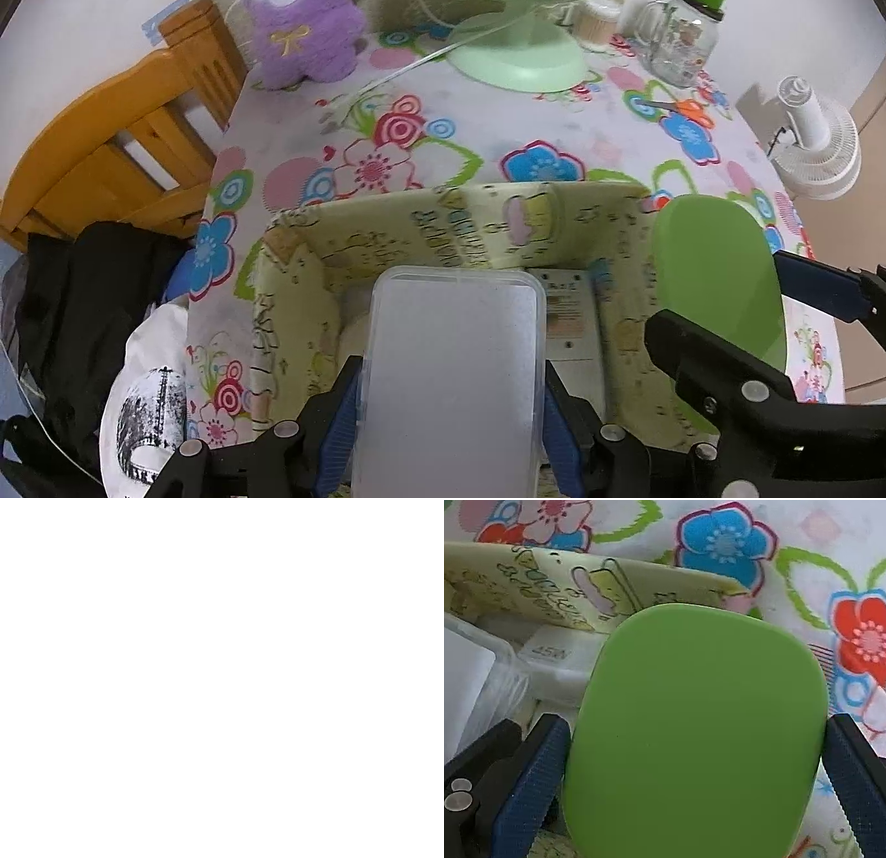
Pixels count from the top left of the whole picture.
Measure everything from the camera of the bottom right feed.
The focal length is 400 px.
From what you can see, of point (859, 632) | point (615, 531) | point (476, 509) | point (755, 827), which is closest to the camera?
point (755, 827)

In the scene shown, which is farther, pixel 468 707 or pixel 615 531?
pixel 615 531

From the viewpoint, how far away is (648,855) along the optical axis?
11.2 cm

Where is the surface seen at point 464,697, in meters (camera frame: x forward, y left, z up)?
(0.138, 0.076, -0.009)

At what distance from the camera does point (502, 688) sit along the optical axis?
0.489 ft

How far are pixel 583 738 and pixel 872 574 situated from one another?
24.6 centimetres

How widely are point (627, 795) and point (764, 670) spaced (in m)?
0.055

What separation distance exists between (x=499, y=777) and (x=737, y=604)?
118mm

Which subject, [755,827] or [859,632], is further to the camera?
[859,632]

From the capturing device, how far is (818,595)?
0.260m

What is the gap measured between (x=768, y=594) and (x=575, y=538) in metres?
0.153

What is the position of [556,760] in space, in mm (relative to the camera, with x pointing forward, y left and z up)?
(112, 31, -24)

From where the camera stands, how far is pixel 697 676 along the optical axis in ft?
0.385

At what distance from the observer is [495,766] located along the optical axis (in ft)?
0.303

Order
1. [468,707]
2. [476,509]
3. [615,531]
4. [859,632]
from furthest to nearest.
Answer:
[476,509]
[615,531]
[859,632]
[468,707]

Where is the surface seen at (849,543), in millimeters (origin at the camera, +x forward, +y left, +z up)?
(268, -141, 101)

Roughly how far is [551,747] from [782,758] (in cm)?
6.5

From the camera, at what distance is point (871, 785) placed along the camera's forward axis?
0.264 ft

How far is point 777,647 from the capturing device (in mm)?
116

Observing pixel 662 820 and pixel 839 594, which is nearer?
pixel 662 820

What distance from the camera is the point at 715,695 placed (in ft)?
0.380

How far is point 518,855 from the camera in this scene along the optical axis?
8.3 cm

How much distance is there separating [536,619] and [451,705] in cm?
11.5
